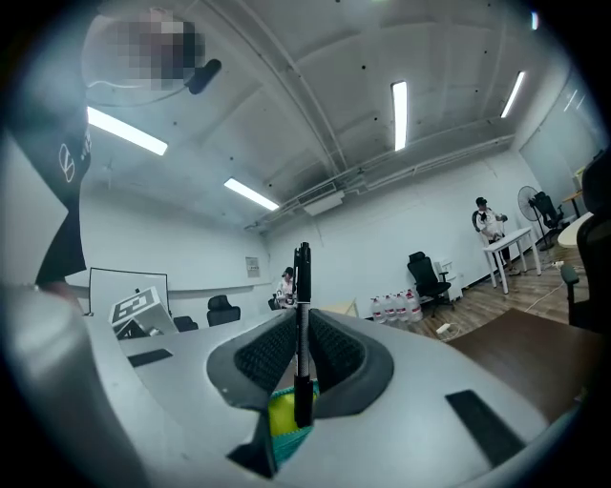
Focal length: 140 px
**Question:** Depth ordering question: the surface at (241,237) in front of the surface at (401,287) relative to the camera?
A: Yes
B: No
**Answer:** B

**Question:** Depth ordering question: the surface at (379,247) in front of the surface at (319,142) relative to the camera?
A: Yes
B: No
**Answer:** B

**Question:** Depth ordering question: the surface at (237,115) in front of the surface at (282,236) relative to the camera?
A: Yes
B: No
**Answer:** A

**Question:** How far is the surface at (223,262) from me, looking through this camera?
A: 1.05m
B: 0.62m
C: 3.00m
D: 1.77m
**Answer:** C

